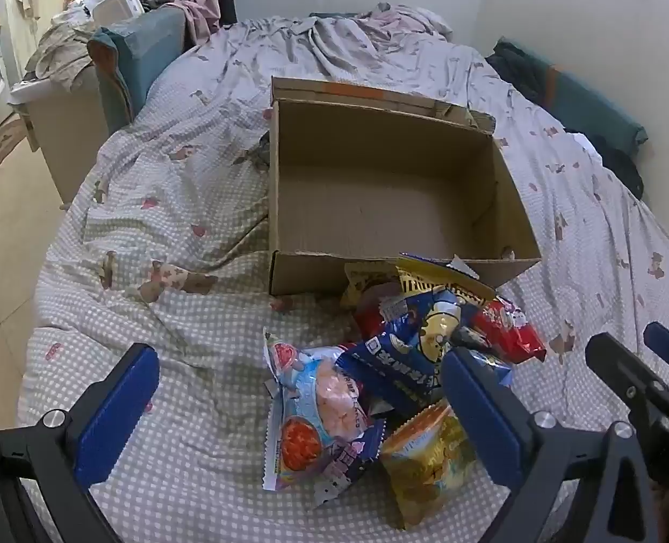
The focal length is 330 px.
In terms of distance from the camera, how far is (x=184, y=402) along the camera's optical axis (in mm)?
241

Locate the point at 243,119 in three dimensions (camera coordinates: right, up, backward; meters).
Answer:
(-0.152, 0.261, -0.511)

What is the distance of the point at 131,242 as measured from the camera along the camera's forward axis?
0.334m

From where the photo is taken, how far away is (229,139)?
0.475m

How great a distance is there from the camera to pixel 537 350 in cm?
24.6

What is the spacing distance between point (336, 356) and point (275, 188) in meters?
0.143

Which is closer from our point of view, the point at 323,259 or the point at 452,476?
the point at 452,476

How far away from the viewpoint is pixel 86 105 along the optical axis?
0.544m

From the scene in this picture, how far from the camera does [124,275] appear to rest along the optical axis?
0.984ft

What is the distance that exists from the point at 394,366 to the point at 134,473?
0.197 meters

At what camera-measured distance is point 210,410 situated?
0.793ft

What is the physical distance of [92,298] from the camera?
0.950 feet

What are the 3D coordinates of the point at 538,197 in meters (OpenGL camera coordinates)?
(0.373, 0.126, -0.506)

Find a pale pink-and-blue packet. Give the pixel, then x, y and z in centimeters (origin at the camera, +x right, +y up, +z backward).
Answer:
(323, 408), at (-0.6, -8.7, -19.7)

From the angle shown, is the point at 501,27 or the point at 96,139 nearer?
the point at 96,139

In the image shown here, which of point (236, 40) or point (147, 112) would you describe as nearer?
point (147, 112)

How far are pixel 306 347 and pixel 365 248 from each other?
142 millimetres

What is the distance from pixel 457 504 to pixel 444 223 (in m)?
0.333
